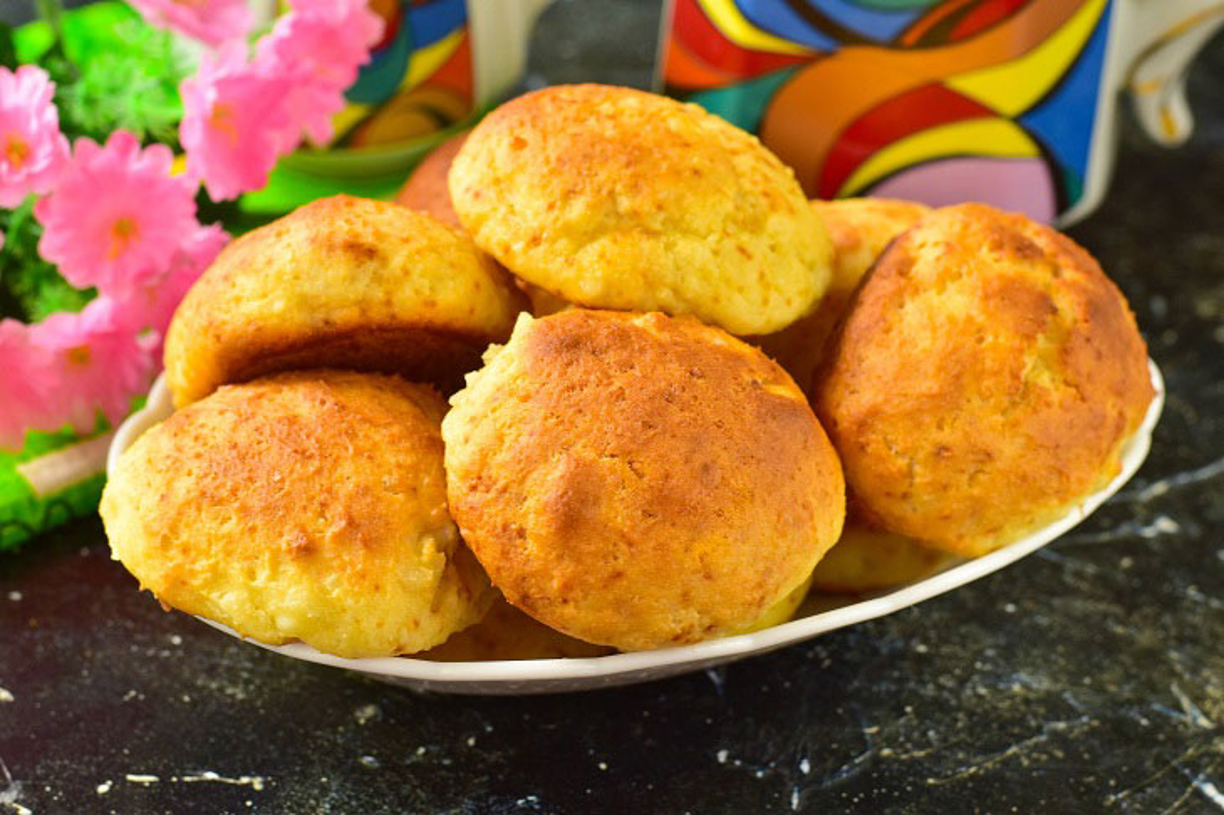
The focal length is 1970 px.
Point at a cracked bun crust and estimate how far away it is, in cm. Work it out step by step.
Location: (641, 477)
Endpoints: (443, 426), (839, 530)
Size in pixels = √((839 - 443)² + (530 - 426)²) = 409 px
True size ≈ 7.4 cm
Depth = focal length × true size / size in pixels = 1970 × 7.4 / 409 = 35.6 cm
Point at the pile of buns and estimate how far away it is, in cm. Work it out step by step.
Location: (614, 396)
Endpoints: (119, 463), (1142, 346)
Size in pixels = √((1142 - 119)² + (463 - 346)²) = 1030 px
True size ≈ 19.5 cm
Depth = focal length × true size / size in pixels = 1970 × 19.5 / 1030 = 37.3 cm
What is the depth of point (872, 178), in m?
0.519
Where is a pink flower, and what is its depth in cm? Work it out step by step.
Location: (116, 213)
Endpoints: (61, 274), (171, 155)
Size in pixels = √((171 - 61)² + (274 - 155)²) = 162 px
True size ≈ 3.5 cm
Depth = focal length × true size / size in pixels = 1970 × 3.5 / 162 = 42.6 cm
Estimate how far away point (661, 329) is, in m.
0.365
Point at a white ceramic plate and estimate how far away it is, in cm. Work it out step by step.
Location: (678, 654)
Endpoints: (208, 621), (1139, 462)
Size in pixels = √((1139 - 208)² + (621 - 462)²) = 944 px
True size ≈ 17.3 cm
Depth = focal length × true size / size in pixels = 1970 × 17.3 / 944 = 36.1 cm
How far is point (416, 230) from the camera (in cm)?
37.6
